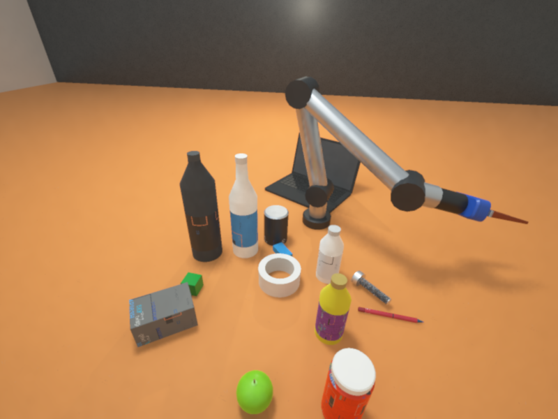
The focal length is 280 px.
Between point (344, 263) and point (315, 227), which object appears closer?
point (344, 263)

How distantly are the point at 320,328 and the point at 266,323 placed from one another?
12.7cm

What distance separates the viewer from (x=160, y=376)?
20.72 inches

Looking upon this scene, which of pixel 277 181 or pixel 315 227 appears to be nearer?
pixel 315 227

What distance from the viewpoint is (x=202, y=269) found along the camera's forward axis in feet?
2.51

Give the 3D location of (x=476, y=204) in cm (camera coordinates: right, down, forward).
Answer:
(45.9, -1.2, 64.3)

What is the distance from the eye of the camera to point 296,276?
689 mm

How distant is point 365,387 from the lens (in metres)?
0.39

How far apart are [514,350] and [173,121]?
6.926 feet

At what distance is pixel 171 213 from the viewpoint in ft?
3.27

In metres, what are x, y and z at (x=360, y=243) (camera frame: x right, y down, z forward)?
(0.262, 0.108, 0.882)

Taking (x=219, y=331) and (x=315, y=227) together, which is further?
(x=315, y=227)

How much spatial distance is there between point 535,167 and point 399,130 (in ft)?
2.59

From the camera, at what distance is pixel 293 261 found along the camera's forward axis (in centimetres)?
73.4

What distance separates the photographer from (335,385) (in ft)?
1.34

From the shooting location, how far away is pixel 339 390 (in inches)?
15.94

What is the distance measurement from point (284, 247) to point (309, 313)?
0.22 metres
